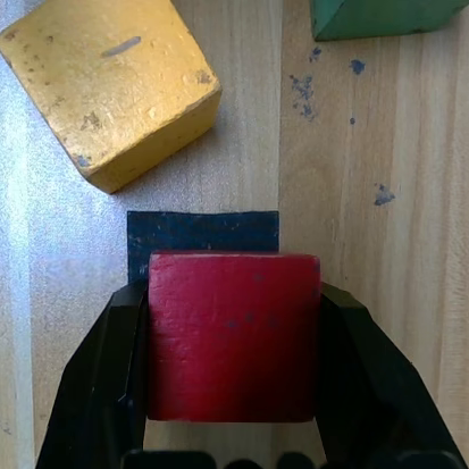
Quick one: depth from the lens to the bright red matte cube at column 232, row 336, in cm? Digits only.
11.0

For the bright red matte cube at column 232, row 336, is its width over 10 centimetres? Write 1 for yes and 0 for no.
0

